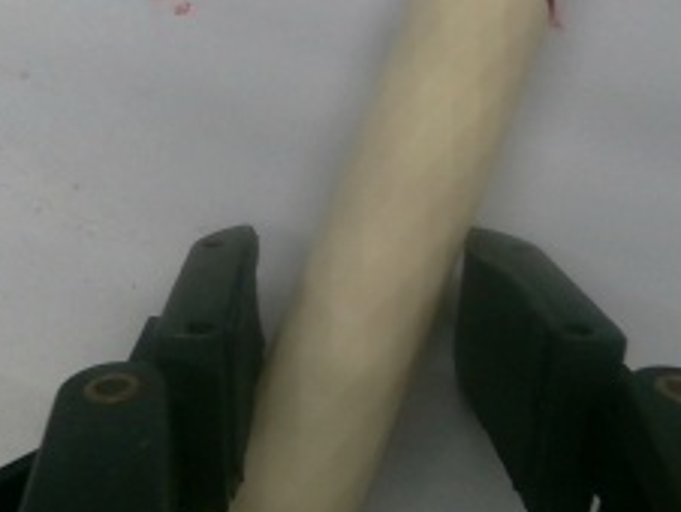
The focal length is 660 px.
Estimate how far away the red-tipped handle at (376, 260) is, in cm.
8.9
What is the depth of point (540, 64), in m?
0.12
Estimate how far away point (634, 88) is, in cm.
11.9
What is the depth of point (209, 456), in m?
0.07
